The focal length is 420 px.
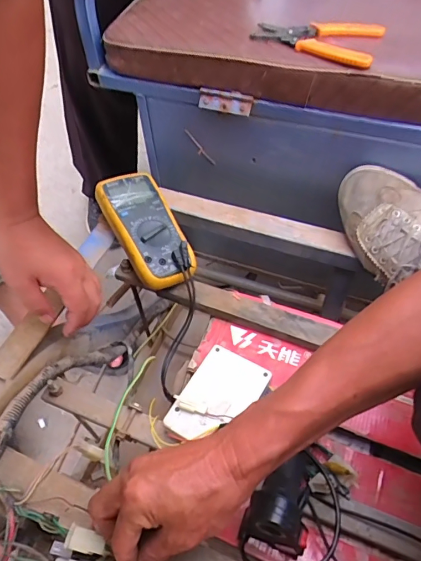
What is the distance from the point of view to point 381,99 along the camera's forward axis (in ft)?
1.586

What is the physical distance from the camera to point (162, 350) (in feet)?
2.505

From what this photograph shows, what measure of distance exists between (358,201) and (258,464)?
0.358 meters

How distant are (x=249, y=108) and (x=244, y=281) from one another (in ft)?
1.083

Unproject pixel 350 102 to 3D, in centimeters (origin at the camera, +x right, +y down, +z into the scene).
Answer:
(16.6, -21.2, 50.3)

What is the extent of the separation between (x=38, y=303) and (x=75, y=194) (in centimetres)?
84.6

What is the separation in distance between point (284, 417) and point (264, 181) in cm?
42.1

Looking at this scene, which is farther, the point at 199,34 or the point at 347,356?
the point at 199,34

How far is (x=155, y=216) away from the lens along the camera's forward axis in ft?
1.912

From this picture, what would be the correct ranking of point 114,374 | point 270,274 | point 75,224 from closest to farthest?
point 270,274, point 114,374, point 75,224

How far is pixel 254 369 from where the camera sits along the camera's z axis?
1.619 ft

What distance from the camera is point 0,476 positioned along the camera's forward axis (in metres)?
0.424

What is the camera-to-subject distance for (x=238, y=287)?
79.3 cm

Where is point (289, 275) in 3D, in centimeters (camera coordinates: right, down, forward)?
(14.8, -1.0, 79.7)

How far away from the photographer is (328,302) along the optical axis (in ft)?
2.282

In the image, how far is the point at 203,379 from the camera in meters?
0.485

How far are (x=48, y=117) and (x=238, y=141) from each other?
1.002 metres

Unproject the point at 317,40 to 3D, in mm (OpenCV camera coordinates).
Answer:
(125, -283, 499)

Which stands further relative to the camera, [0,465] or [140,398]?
[140,398]

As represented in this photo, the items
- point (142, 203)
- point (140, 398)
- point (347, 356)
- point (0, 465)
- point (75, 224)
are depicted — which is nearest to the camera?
point (347, 356)

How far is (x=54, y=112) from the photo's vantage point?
1345 mm

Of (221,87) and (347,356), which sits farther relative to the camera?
(221,87)

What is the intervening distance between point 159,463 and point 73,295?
0.215 metres
